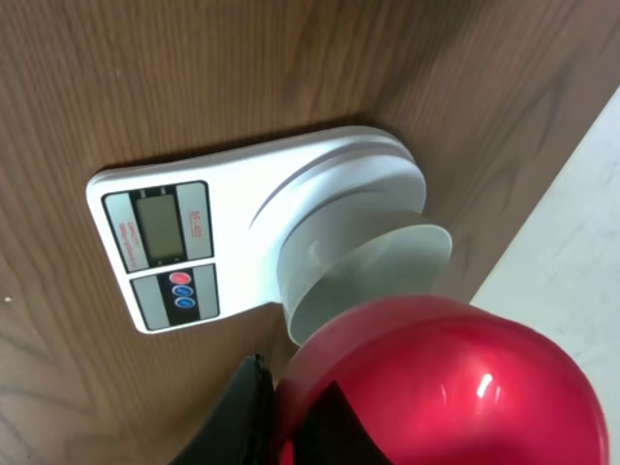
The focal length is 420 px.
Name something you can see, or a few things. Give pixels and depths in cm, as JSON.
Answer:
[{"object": "scale", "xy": [244, 206], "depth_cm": 25.1}, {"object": "bowl", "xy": [372, 264], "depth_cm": 24.8}]

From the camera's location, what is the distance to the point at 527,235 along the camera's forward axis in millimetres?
545

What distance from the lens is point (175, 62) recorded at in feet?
0.629

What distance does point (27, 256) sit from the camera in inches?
8.98

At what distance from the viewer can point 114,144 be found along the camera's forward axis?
0.206 m

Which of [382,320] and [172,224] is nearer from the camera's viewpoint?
[382,320]

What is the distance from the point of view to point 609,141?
1.403ft

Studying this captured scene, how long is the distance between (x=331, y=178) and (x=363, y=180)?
0.024 m

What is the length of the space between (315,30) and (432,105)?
118 millimetres

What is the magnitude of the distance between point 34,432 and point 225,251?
27.5 centimetres

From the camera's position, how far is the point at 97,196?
0.679 feet

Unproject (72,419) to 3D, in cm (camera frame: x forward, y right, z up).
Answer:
(38.1, -22.4, -17.6)

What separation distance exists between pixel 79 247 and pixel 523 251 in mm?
520

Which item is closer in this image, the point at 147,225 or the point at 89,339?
the point at 147,225

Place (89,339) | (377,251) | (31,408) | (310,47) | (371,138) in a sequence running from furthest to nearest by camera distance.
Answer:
(31,408) → (89,339) → (371,138) → (377,251) → (310,47)

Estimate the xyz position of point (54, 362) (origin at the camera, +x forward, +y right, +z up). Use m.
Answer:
(0.307, -0.195, -0.099)

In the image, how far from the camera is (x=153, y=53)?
0.605 feet

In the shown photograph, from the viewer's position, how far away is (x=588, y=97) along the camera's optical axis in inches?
15.42
